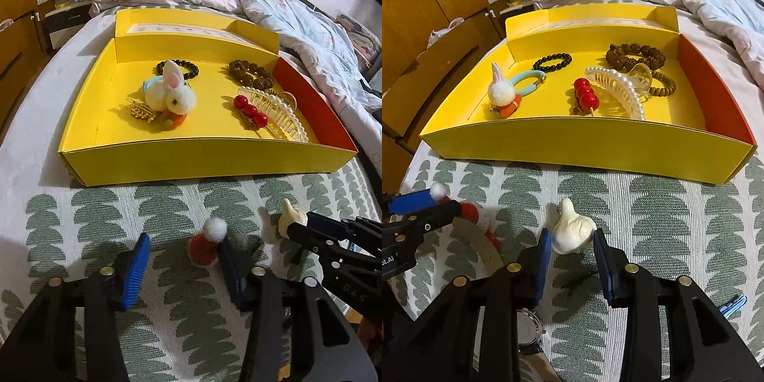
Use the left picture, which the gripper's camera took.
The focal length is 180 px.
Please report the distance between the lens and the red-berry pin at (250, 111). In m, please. 0.199 meters
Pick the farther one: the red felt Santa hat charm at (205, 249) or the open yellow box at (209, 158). the open yellow box
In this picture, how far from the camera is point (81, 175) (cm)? 13.2 centimeters
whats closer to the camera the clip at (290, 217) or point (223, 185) the clip at (290, 217)
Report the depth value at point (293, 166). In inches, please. 7.0 inches
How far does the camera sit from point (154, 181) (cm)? 17.5 centimeters
